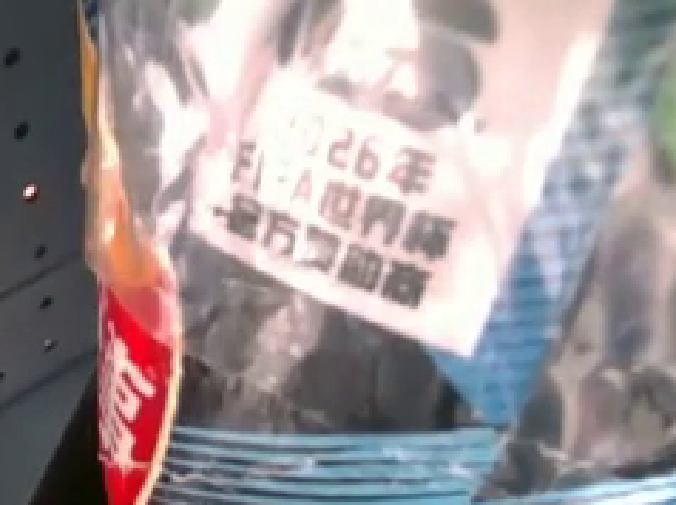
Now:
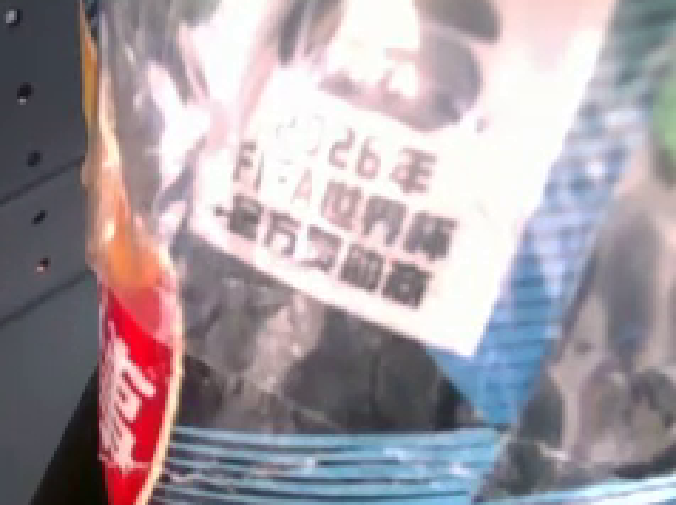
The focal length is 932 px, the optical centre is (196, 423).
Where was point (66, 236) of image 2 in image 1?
[71, 319]
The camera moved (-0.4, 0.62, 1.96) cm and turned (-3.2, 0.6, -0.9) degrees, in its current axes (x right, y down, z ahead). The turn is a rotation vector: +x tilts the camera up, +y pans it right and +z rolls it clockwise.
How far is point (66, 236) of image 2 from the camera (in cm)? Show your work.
Match in image 1: (71, 319)
Lens distortion: small
Corrected for the turn = (71, 319) rotated by (3.2, -0.6, 0.9) degrees = (62, 264)
Parallax in y = 264 - 236 = 28 px
Pixels from centre = 264 - 423 = -159 px
Depth = (focal length * move down - pixels from centre * move ahead) / parallax = (932 * 0.62 - (-159) * 1.96) / 28 = (577.84 - (-311.64)) / 28 = 889.48 / 28 = 31.8 cm
